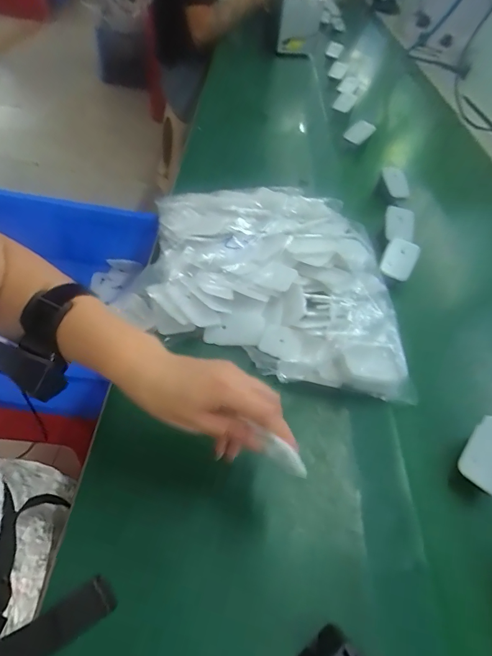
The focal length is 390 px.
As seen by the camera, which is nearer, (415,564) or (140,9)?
(415,564)

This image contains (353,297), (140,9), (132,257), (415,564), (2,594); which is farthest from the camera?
(140,9)

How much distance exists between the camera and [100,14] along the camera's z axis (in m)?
2.052

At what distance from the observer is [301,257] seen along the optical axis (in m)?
0.495

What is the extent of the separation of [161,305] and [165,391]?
6.35 inches

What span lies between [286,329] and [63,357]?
0.232 metres

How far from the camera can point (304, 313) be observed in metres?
0.457

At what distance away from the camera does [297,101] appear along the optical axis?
958 mm

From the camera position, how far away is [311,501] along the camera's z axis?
13.45 inches

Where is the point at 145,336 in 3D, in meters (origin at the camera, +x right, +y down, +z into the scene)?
(-0.082, 0.007, 0.323)

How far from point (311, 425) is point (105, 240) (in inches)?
23.62

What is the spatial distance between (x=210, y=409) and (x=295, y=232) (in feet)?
0.989

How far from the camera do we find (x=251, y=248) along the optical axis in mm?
468

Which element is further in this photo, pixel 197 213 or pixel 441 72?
pixel 441 72

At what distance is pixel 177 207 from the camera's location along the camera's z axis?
54.1 cm

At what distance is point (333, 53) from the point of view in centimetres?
108.0

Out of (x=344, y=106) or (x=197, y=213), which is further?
(x=344, y=106)

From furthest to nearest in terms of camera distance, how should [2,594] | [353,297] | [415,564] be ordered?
[353,297] > [415,564] > [2,594]

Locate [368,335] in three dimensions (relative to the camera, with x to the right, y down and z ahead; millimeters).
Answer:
(131, 8, 422)

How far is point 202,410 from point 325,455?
151 millimetres

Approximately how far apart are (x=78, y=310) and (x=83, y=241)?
55.0cm

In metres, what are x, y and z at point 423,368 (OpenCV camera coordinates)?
(0.507, 0.115, 1.126)

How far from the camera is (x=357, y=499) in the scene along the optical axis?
1.161 feet
